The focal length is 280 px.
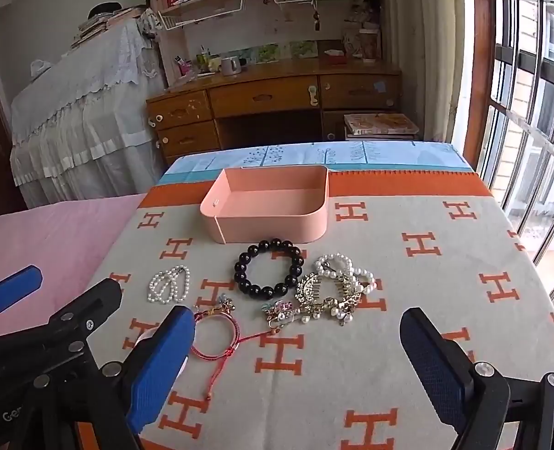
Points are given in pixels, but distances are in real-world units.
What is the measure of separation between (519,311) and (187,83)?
1.57m

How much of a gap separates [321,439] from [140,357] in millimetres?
193

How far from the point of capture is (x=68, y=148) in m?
1.30

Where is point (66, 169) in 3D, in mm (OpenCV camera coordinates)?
(-1306, -355, 1355)

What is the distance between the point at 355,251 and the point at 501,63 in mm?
887

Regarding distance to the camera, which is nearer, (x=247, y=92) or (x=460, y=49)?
(x=460, y=49)

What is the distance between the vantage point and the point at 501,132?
2.092 feet

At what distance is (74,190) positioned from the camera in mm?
1454

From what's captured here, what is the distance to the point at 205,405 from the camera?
223mm

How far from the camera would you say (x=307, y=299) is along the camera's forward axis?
0.30 m

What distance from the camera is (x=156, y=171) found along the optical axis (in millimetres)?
1481

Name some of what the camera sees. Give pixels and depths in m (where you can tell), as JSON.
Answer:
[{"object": "red cord bracelet", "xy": [216, 335]}, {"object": "black bead bracelet", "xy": [269, 269]}, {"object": "pearl bracelet", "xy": [169, 285]}, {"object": "empty pink box", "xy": [269, 207], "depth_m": 0.444}]

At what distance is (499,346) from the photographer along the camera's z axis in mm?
203

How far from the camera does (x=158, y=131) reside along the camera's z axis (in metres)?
1.31

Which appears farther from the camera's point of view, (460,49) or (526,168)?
(526,168)

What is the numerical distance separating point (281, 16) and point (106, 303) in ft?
5.61

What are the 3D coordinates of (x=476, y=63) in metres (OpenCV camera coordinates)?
(0.623, -0.532, 0.621)

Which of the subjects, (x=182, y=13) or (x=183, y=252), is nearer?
(x=183, y=252)
